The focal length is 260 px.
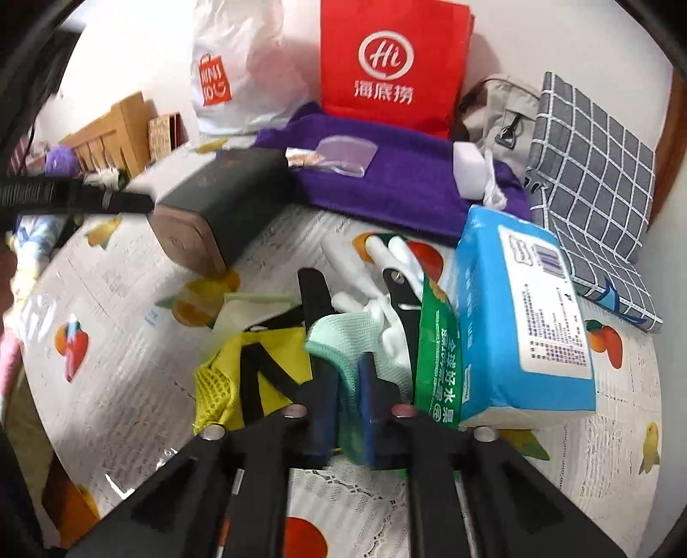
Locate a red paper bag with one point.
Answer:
(393, 64)

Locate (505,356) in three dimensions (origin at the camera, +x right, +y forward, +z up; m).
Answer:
(0.078, 0.113, -0.032)

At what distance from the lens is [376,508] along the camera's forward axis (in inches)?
4.41

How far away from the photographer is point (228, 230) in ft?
0.608

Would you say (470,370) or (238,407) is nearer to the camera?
(238,407)

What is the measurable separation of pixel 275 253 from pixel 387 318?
0.123m

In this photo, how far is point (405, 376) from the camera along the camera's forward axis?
0.136 meters

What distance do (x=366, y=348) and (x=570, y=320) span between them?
0.440ft

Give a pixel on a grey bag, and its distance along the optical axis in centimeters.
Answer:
(502, 112), 28.5 centimeters

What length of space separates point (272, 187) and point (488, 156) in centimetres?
24.6

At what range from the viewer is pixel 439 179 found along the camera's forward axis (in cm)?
30.8

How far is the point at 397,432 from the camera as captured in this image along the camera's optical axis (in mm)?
74

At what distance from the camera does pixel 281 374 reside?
132 millimetres

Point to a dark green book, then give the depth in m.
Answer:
(223,201), 0.173 m

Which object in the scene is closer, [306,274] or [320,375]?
[320,375]

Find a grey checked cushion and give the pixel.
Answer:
(597,180)

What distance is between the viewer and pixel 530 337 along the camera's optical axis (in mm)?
118

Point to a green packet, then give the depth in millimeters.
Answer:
[439,365], 137 millimeters

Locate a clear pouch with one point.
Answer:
[348,155]

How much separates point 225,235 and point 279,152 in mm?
100

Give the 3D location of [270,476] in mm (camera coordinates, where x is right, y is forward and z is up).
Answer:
(-19, 51, -45)

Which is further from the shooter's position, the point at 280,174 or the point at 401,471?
the point at 280,174

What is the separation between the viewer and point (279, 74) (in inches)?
12.37
